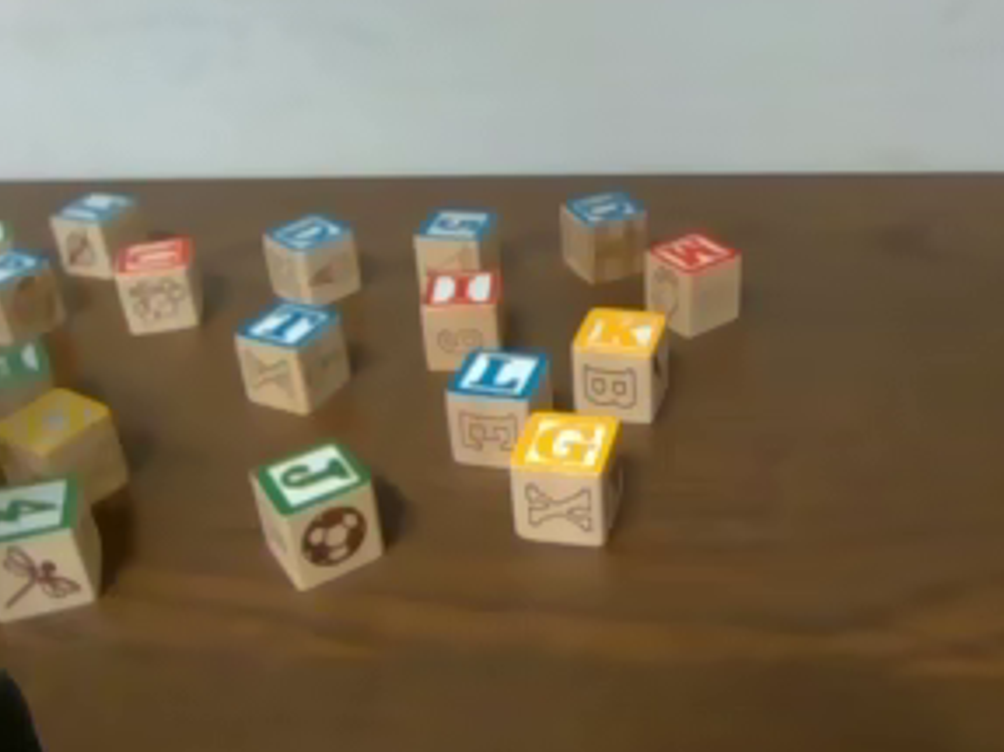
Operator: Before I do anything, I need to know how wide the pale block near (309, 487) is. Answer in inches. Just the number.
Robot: 1.4
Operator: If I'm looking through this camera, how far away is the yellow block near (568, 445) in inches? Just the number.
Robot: 14.0
